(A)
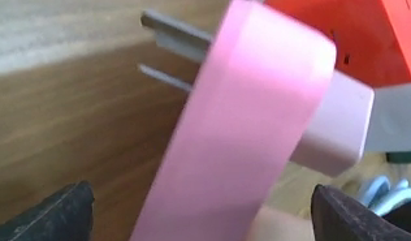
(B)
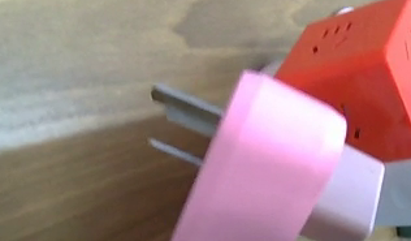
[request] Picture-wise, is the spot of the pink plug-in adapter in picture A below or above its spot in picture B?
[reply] above
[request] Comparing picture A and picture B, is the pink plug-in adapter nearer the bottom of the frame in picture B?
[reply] yes
